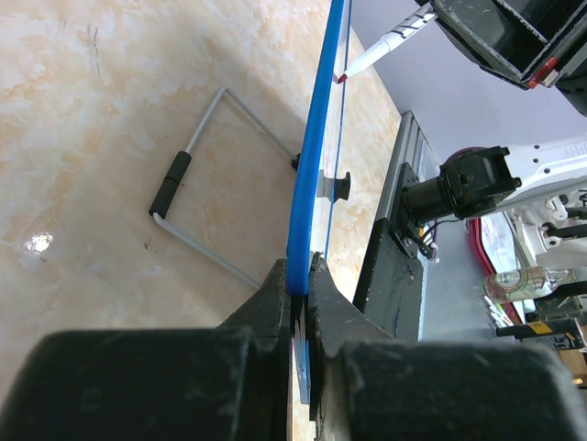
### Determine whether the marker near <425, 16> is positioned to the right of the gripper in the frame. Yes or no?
Yes.

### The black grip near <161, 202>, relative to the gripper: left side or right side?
Left.

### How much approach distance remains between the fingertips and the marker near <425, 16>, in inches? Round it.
6 inches.

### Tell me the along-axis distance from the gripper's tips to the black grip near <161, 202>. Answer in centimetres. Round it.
7 centimetres.

